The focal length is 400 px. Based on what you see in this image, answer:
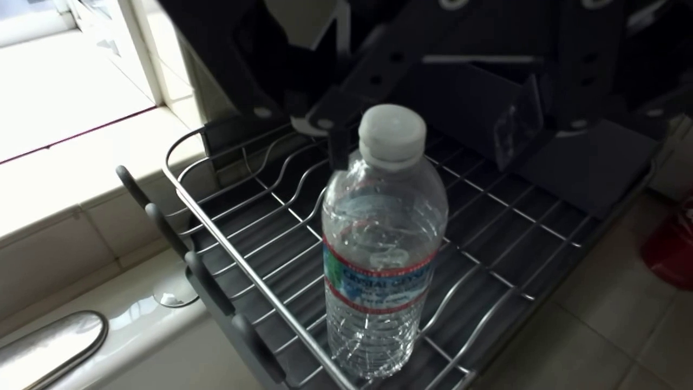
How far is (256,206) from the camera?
0.490 meters

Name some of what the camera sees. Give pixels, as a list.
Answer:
- round cap (392, 132)
- wire rack (260, 286)

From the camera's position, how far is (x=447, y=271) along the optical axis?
42.6 centimetres

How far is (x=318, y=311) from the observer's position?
0.394m

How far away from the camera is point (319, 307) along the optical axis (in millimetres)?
397

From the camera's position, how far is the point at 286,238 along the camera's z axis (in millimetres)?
456

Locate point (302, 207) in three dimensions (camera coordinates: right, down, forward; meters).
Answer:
(-0.056, 0.013, 0.484)

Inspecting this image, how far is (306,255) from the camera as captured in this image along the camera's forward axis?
440 millimetres

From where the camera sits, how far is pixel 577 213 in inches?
18.67

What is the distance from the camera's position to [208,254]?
17.56 inches

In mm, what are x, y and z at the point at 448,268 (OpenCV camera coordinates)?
(107, 77, 428)
